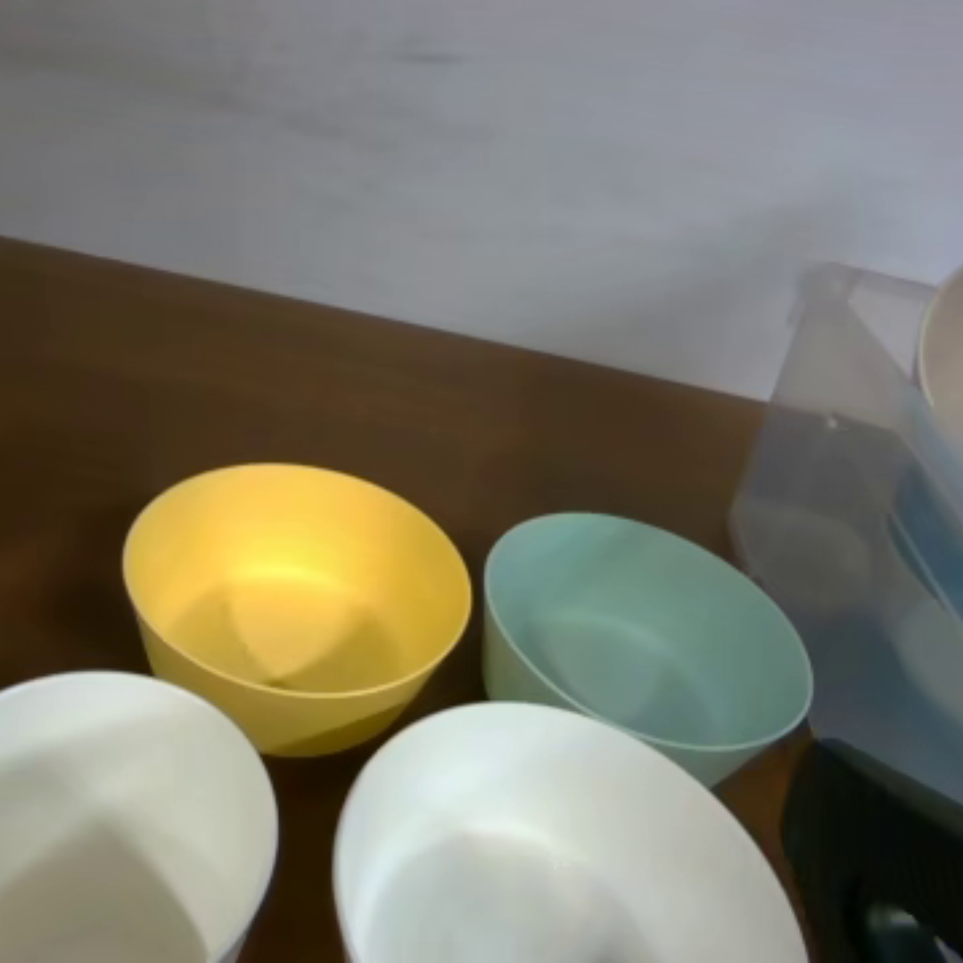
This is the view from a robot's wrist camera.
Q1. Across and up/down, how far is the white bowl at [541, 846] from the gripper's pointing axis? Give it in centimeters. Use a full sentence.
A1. The sideways and vertical offset from the gripper's axis to the white bowl at [541, 846] is 5.1 centimeters right and 14.8 centimeters down.

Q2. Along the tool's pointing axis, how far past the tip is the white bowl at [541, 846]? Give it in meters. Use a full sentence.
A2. Along where the gripper points, the separation between its tips and the white bowl at [541, 846] is 0.122 meters.

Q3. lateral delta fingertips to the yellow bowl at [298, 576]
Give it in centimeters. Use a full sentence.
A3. To line the gripper up with the yellow bowl at [298, 576], it needs to move 3.4 centimeters left.

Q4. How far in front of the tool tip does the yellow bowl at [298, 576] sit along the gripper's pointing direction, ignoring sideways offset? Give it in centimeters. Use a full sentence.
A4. Along where the gripper points, the separation between its tips and the yellow bowl at [298, 576] is 23.5 centimeters.

